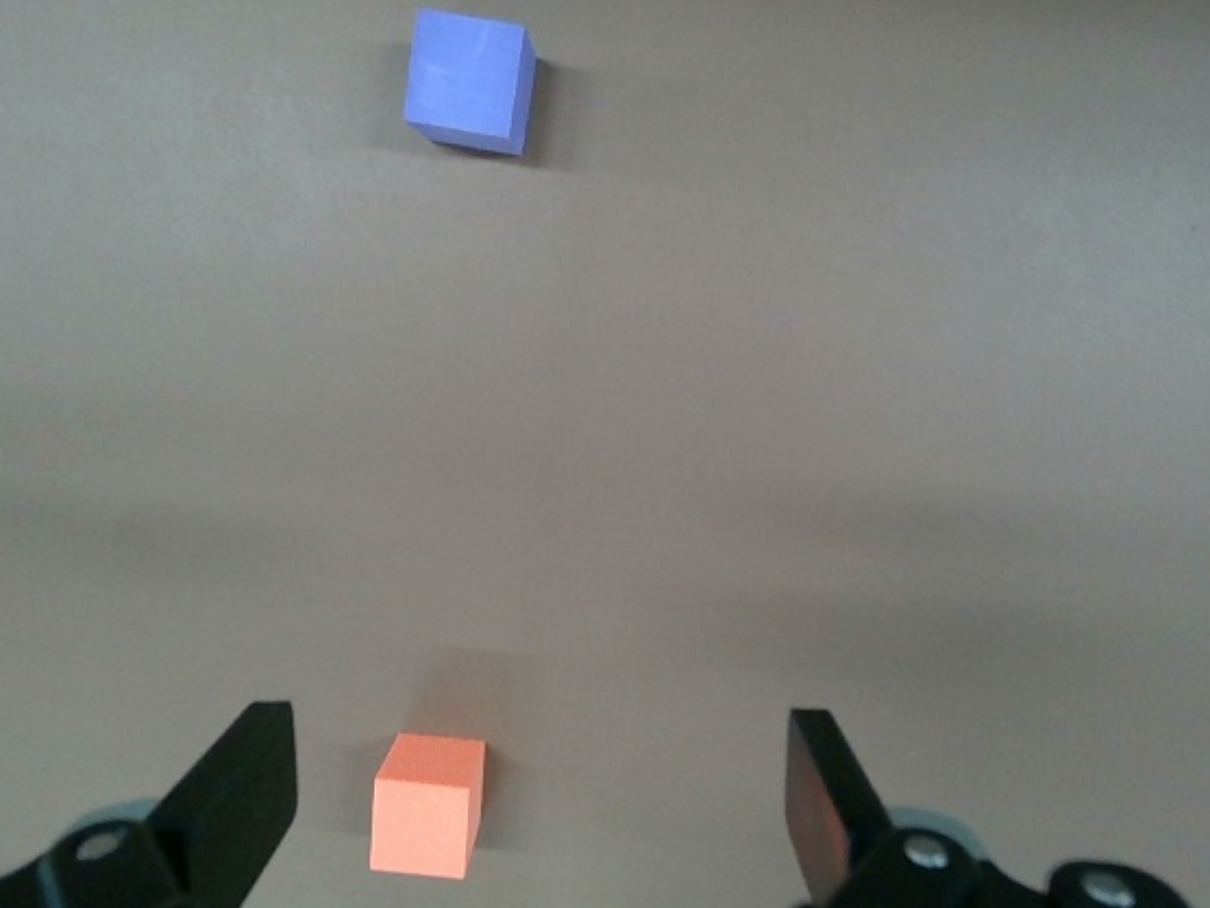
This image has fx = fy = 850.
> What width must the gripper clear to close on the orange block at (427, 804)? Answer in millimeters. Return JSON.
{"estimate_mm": 66}
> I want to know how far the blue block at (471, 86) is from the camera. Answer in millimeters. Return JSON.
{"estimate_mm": 458}
